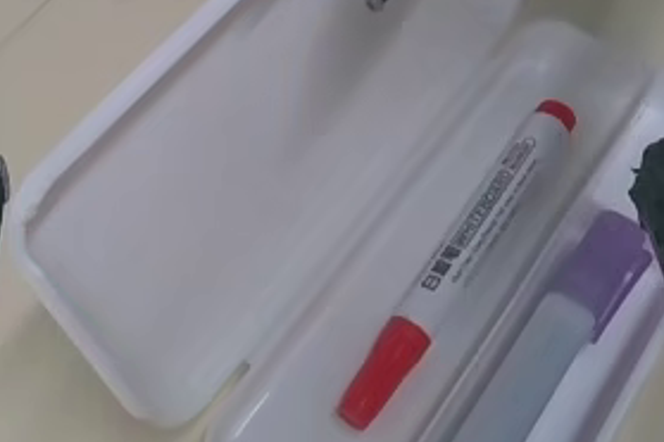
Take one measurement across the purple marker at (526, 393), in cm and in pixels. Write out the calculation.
Actual size ~ 1.6 cm
Opposite edges: (495, 372), (546, 406)
Size in the image = sqrt((546 - 495)**2 + (406 - 372)**2) = 61 px
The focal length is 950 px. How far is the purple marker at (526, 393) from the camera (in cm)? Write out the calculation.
Distance = focal length * actual size / size in the image = 950 * 1.6 / 61 = 24.9 cm
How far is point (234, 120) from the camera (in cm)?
24.8
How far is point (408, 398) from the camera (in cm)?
26.9
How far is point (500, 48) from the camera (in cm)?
34.3
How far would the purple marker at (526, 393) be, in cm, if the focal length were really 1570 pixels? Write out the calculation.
Distance = focal length * actual size / size in the image = 1570 * 1.6 / 61 = 41.2 cm
